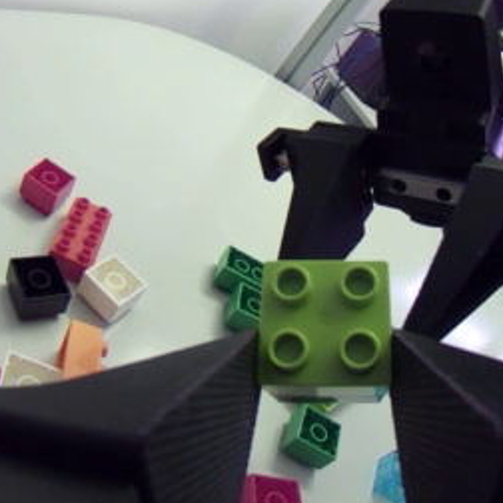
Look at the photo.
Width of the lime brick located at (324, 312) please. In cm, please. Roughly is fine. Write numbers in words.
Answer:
three centimetres
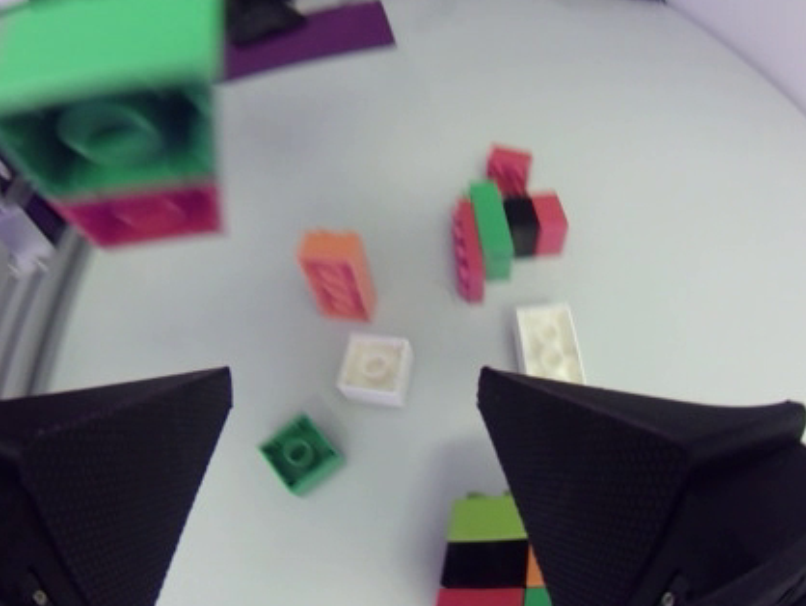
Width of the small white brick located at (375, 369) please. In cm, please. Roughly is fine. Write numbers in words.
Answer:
four centimetres
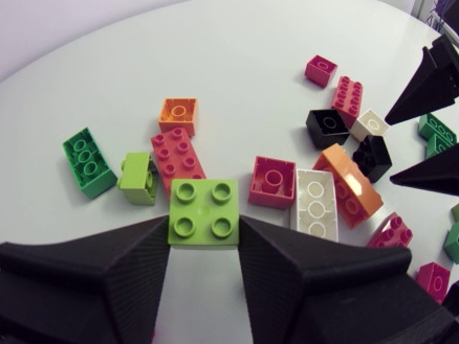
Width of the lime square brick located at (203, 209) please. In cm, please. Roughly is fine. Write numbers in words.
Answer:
three centimetres
